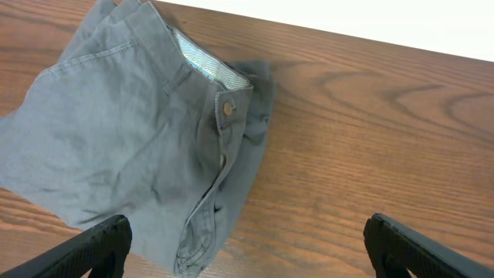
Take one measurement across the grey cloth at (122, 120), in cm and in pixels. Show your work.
Physical size ~ 25.0 cm
Endpoints: (37, 76), (250, 187)
Size in pixels = sqrt((250 - 37)**2 + (187 - 76)**2) = 240 px
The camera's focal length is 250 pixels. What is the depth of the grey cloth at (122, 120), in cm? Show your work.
Depth = focal length * physical size / size in pixels = 250 * 25.0 / 240 = 26.0 cm
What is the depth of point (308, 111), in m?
0.361
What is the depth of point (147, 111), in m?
0.292
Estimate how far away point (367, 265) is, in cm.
30.4
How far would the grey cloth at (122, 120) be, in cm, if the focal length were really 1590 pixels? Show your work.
Depth = focal length * physical size / size in pixels = 1590 * 25.0 / 240 = 165.6 cm
